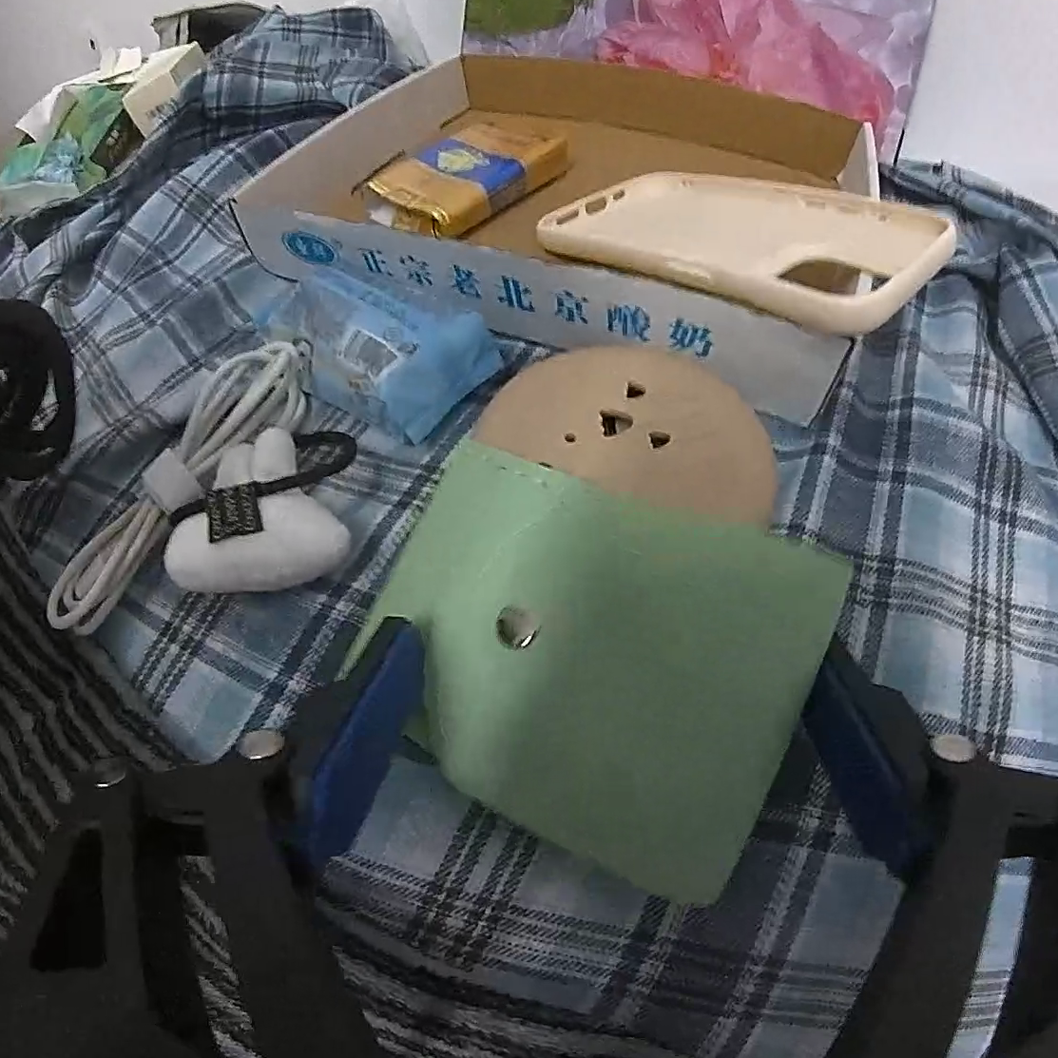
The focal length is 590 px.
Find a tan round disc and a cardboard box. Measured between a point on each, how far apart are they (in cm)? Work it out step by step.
Tan round disc: pixel (642, 423), depth ≈ 15.1 cm
Cardboard box: pixel (631, 123), depth ≈ 28.0 cm
Gap across the image ≈ 17.9 cm
Depth gap = 28.0 − 15.1 = 12.9 cm
Distance = √(gap across the image² + depth gap²) = √(17.9² + 12.9²) = 22.1 cm
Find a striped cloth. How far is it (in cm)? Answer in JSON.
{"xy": [1054, 590], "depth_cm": 13.5}
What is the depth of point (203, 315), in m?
0.19
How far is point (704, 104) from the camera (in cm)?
25.7
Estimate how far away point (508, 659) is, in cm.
10.6
